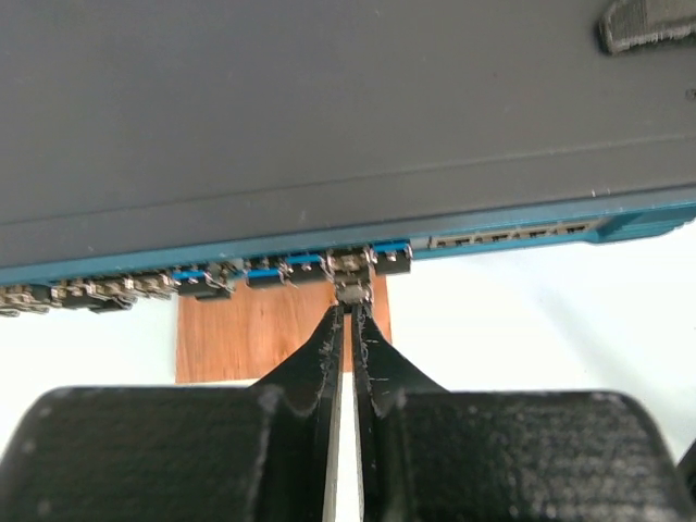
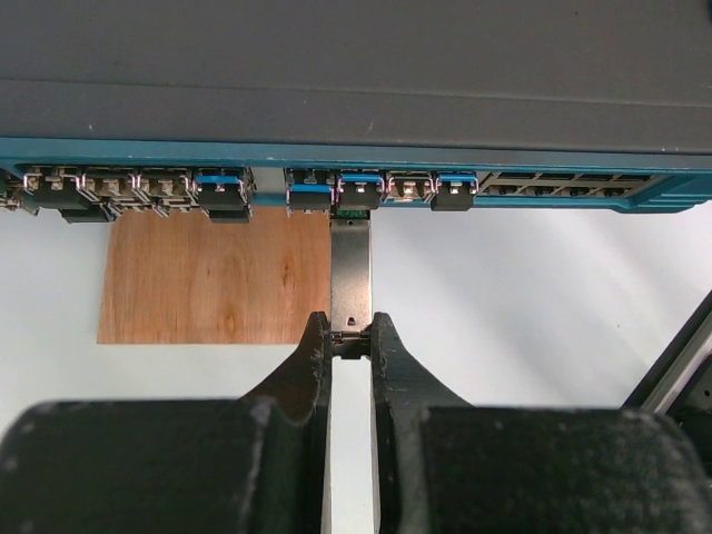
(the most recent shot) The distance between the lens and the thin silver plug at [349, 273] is 137 millimeters.
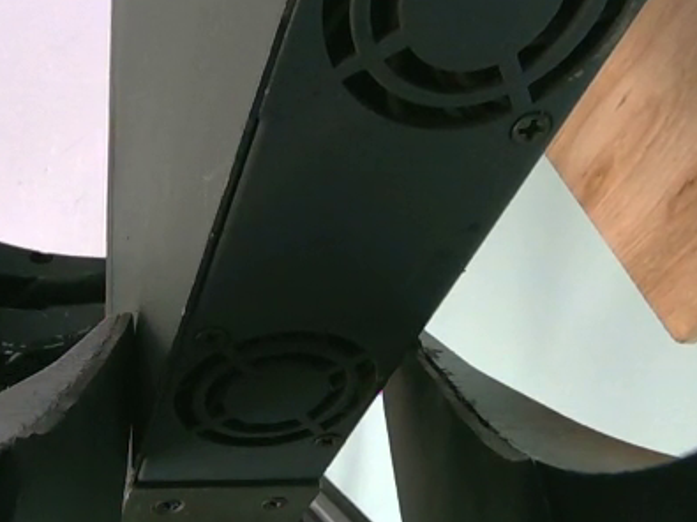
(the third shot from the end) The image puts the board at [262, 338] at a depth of 424 millimeters.
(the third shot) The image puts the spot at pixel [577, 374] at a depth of 466 millimeters.
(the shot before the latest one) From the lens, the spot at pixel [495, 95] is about 127 millimeters away.
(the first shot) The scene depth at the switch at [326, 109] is 143 millimeters.
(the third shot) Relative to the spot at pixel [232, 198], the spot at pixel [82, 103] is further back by 809 millimeters.
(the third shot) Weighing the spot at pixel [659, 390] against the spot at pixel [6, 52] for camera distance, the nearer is the spot at pixel [659, 390].
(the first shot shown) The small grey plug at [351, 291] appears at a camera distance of 143 millimeters.
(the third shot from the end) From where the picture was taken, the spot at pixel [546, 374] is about 406 millimeters away.
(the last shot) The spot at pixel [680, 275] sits 389 millimeters from the camera.
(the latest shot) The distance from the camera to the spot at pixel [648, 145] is 408 millimeters.
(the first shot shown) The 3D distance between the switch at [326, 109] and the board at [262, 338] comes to 319 millimeters.
